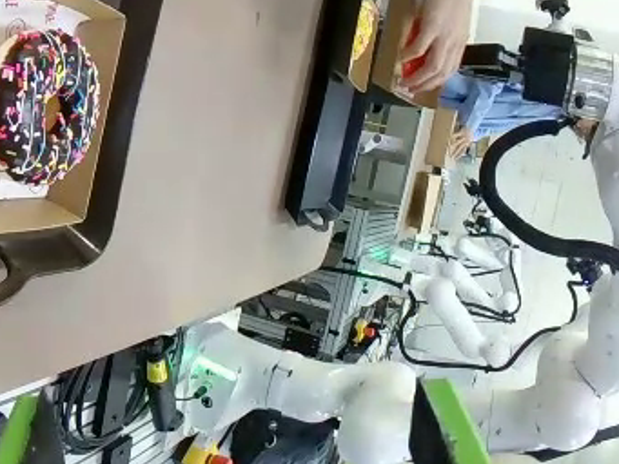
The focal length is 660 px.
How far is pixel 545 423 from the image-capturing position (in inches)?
35.32

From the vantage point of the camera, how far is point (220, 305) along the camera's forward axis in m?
0.810

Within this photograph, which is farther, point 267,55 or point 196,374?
point 196,374

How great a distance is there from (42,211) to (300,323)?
8.018 ft

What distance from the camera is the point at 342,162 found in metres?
1.177

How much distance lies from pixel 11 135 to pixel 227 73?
1.187 feet

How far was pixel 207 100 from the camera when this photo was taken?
0.639m

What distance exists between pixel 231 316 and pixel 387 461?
0.427 m

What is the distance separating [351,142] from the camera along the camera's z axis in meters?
1.179

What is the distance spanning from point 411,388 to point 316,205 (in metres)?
0.359

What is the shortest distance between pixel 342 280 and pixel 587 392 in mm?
1807

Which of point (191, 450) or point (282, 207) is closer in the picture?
point (282, 207)

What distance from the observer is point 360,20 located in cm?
94.5

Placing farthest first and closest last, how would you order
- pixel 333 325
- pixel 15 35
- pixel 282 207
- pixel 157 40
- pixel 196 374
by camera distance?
pixel 333 325
pixel 196 374
pixel 282 207
pixel 157 40
pixel 15 35

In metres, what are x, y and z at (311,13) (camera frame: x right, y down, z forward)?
(0.005, -0.294, 0.853)

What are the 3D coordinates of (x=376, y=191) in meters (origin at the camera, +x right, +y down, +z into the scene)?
(0.307, -0.184, 2.978)

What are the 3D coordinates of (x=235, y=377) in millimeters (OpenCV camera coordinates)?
(-128, 258, 1133)

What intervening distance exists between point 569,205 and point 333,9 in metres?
4.074

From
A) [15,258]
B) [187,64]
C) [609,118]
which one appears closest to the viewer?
[15,258]

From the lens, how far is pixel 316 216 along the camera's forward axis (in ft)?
3.611

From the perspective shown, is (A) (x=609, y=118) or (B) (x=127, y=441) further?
(B) (x=127, y=441)

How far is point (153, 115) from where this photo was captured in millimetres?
547

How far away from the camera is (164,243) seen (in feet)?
2.061
